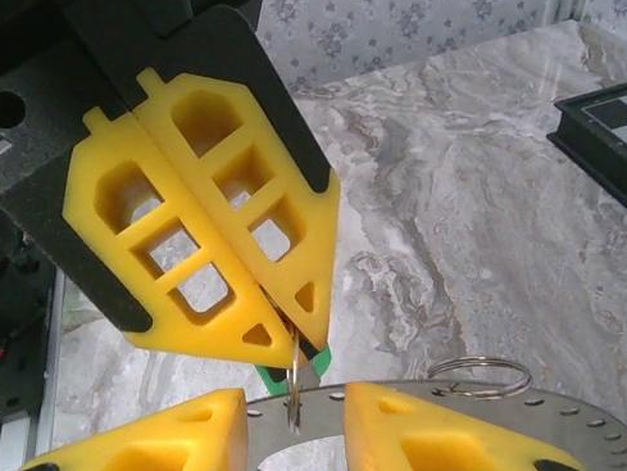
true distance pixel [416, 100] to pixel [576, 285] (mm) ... 303
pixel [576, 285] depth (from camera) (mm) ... 409
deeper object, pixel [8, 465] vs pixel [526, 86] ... pixel [526, 86]
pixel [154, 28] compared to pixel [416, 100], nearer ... pixel [154, 28]
